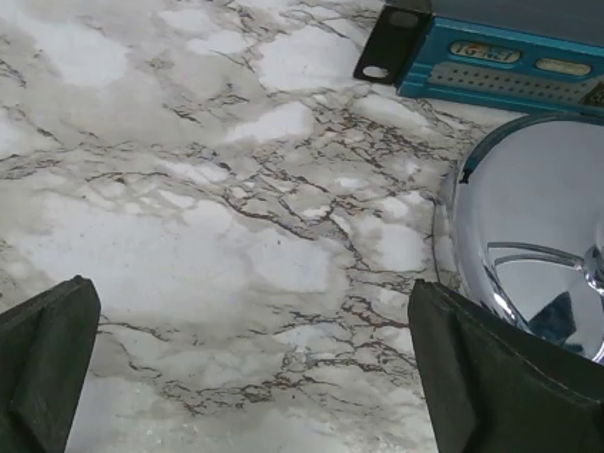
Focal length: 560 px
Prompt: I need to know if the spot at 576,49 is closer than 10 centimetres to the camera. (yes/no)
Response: No

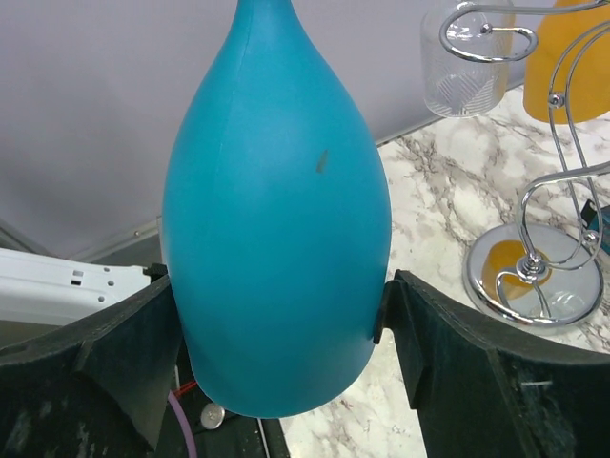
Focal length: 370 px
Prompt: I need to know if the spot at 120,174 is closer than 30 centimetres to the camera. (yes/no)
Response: No

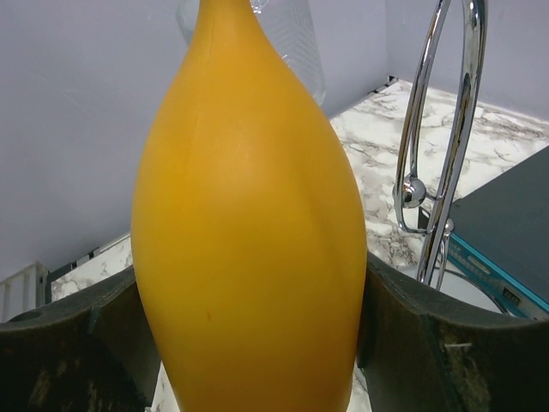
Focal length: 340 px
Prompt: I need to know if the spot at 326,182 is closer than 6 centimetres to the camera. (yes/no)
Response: No

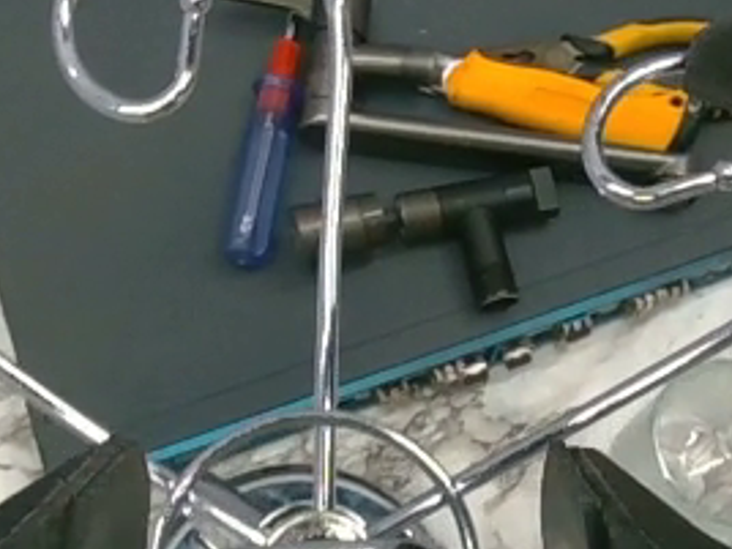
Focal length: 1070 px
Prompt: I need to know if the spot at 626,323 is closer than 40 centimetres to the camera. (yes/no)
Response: No

